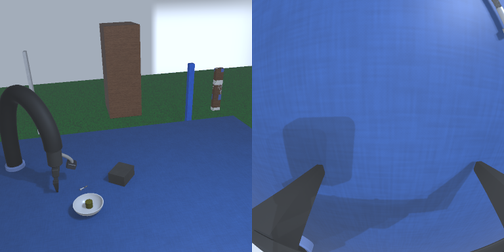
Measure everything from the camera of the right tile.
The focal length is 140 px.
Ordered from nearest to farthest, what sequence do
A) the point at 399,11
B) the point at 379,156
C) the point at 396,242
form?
the point at 399,11 < the point at 379,156 < the point at 396,242

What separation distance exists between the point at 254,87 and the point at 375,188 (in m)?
0.123

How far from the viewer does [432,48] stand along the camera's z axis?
6.2cm

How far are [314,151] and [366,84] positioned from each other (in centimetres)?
5.9

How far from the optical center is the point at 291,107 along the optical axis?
0.083 metres

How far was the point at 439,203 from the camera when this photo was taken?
0.106m

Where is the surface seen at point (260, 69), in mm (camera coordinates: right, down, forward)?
(-85, -40, 73)

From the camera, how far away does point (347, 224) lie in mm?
133

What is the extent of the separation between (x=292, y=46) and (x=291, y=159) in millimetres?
84

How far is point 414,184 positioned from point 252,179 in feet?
0.637

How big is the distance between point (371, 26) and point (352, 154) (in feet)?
0.252

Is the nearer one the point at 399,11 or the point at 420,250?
the point at 399,11

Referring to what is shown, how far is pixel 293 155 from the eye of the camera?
0.324ft

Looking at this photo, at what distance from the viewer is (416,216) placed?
0.117 meters

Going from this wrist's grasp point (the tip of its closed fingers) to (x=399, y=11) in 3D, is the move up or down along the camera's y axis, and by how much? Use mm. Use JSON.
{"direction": "up", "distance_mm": 87}

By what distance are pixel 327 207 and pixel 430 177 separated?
0.338 ft

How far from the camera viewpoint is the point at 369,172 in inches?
3.80

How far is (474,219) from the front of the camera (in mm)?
120

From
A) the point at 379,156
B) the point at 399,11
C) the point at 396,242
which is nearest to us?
the point at 399,11

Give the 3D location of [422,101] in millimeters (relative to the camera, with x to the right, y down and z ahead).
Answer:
(24, -13, 74)

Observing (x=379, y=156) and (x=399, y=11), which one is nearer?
(x=399, y=11)

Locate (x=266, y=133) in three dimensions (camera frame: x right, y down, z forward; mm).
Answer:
(-92, 6, 94)

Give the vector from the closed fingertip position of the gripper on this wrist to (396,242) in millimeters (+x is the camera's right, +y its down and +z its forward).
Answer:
(6, 127, 60)

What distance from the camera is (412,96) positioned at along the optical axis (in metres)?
0.073

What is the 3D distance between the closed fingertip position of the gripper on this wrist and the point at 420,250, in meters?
0.193
